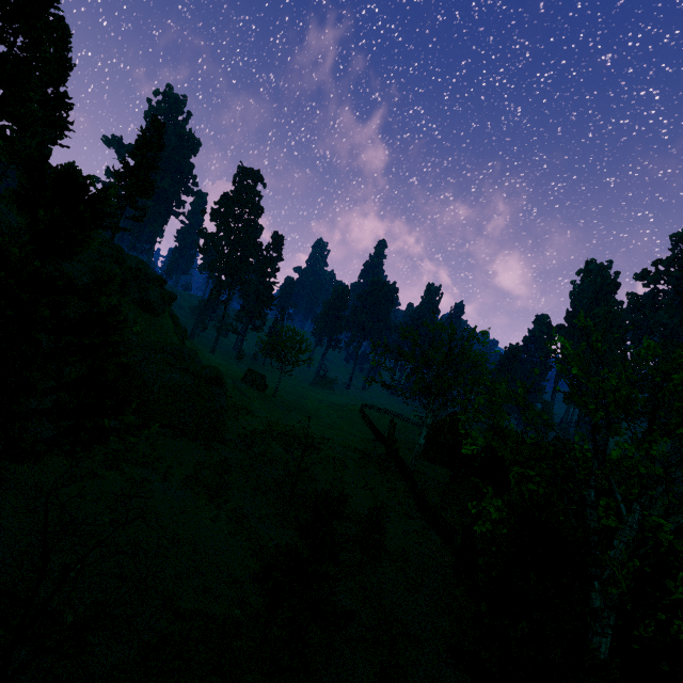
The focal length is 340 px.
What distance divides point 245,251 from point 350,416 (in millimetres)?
42799

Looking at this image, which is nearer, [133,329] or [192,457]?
[133,329]

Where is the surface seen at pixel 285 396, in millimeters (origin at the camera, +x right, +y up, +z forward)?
(-9808, -9621, 59781)

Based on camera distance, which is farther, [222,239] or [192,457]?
[222,239]

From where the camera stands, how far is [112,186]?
906 centimetres

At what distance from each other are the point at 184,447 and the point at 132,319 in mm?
17125

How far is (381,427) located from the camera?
64562 mm

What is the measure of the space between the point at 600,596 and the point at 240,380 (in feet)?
140

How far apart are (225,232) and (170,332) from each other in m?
42.5

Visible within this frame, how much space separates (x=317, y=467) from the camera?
101 ft

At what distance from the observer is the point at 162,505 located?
1650 centimetres

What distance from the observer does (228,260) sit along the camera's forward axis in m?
69.9

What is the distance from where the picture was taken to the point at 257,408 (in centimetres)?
4012

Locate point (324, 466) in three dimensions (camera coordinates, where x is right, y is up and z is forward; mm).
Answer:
(-1515, -11486, 31281)

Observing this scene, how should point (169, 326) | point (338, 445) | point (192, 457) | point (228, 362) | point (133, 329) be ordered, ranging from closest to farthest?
point (133, 329)
point (192, 457)
point (338, 445)
point (169, 326)
point (228, 362)

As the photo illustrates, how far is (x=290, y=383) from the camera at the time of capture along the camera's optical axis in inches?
3091

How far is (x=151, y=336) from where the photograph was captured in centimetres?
3538

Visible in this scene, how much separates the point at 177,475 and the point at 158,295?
23390 millimetres

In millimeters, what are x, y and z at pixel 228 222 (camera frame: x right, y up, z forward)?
(-24871, 26285, 75438)

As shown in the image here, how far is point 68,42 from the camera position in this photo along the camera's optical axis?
30828 millimetres

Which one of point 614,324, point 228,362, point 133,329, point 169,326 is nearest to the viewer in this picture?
point 133,329

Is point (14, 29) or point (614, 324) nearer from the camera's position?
point (14, 29)

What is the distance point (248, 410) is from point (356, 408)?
1237 inches
